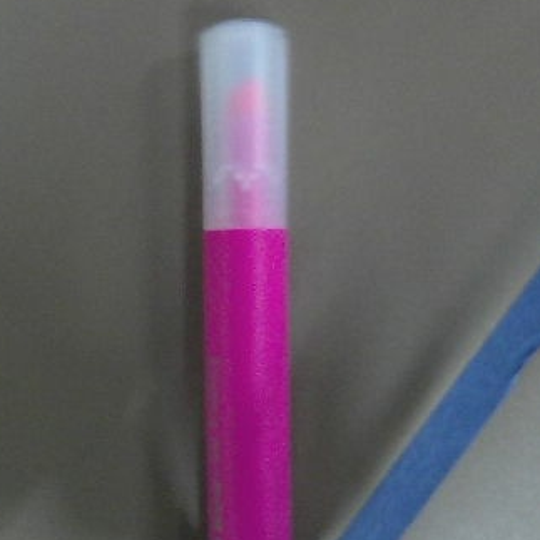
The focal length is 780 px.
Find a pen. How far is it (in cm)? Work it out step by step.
Pixel: (243, 52)
Edges: (205, 379), (287, 378)
Apparent size = √((287 - 205)² + (379 - 378)²) = 82 px
True size ≈ 1.5 cm
Depth = focal length × true size / apparent size = 780 × 1.5 / 82 = 14.3 cm
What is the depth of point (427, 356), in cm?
15.1
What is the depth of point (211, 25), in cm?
14.7
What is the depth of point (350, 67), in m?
0.147
